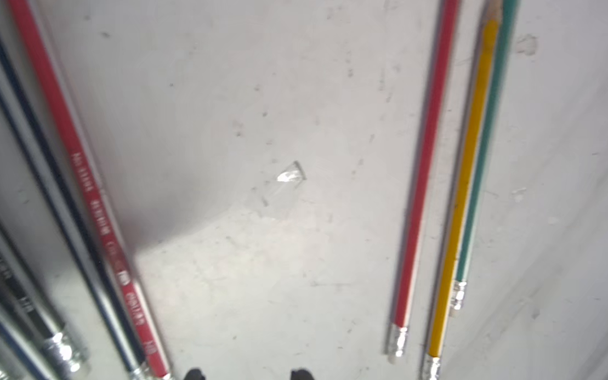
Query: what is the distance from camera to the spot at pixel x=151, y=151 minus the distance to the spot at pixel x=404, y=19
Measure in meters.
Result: -0.035
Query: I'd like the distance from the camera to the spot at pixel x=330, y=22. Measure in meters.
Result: 0.134
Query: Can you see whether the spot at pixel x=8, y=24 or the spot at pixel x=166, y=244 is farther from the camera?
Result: spot at pixel x=166, y=244
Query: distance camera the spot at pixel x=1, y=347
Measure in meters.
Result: 0.105
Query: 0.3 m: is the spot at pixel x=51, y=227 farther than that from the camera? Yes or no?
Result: no
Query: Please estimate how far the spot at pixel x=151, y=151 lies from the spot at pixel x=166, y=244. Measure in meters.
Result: 0.032
